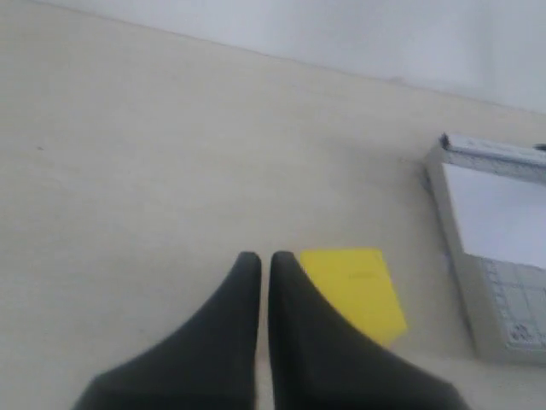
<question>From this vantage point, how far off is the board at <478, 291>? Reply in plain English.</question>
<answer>Depth: 34.5cm.</answer>
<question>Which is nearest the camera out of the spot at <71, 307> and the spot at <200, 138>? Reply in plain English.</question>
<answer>The spot at <71, 307> sits closer.</answer>
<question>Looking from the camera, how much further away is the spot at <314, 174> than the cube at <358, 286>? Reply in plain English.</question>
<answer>Estimated 15.1cm.</answer>
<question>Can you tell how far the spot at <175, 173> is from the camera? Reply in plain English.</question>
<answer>Roughly 39.9cm.</answer>
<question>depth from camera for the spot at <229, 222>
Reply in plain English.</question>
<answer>Around 37.5cm.</answer>
